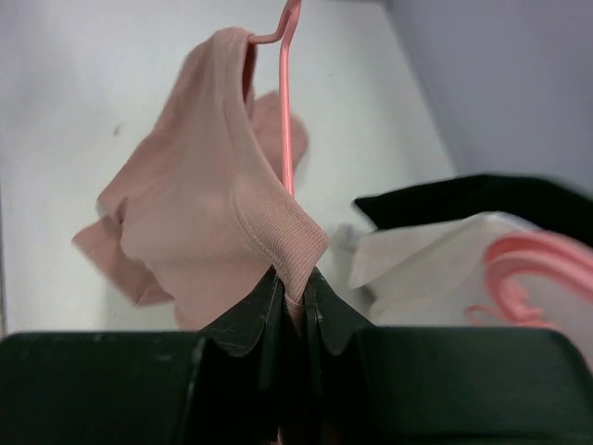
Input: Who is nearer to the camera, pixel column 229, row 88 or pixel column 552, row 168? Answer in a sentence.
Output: Pixel column 229, row 88 is closer.
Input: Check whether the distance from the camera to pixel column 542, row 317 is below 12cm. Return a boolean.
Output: False
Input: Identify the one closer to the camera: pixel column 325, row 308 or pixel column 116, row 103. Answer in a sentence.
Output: Pixel column 325, row 308 is the nearer one.
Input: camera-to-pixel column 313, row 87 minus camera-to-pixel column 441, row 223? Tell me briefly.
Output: by 29.8cm
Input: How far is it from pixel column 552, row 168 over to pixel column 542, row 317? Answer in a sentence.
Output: My estimate is 39.7cm.
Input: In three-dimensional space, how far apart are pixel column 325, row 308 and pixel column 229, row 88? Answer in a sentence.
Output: It comes to 15.2cm.
